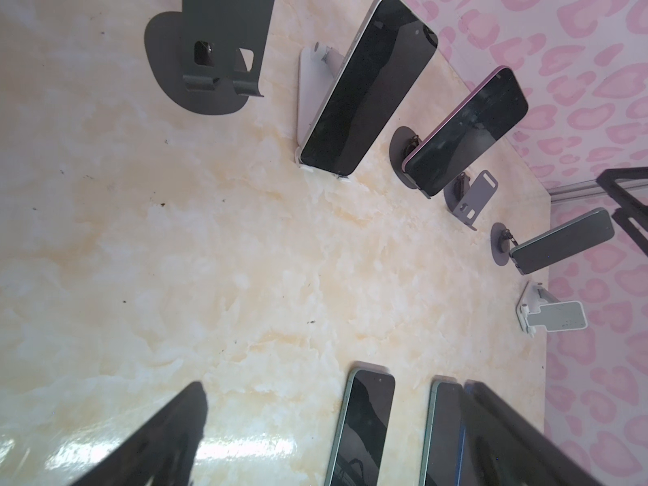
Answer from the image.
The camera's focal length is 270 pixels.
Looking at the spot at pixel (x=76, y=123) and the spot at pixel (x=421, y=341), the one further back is the spot at pixel (x=421, y=341).
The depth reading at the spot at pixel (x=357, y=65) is 22.3 cm.
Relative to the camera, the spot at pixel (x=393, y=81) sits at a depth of 24.1 cm.
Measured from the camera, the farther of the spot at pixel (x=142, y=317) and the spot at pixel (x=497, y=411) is the spot at pixel (x=142, y=317).
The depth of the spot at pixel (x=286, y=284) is 27.5 cm.
